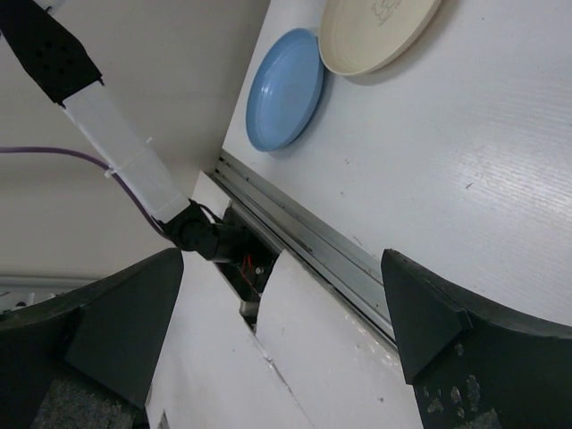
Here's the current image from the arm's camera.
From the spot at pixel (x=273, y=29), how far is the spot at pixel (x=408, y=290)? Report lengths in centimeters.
66.6 cm.
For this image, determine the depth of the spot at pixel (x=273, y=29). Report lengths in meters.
0.661 m.
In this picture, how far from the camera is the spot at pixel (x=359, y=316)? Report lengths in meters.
0.387 m.
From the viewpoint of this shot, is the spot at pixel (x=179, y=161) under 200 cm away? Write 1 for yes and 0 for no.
1
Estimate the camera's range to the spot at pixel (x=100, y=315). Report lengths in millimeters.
87 mm.
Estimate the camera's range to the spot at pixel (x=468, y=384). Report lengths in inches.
2.9 in.
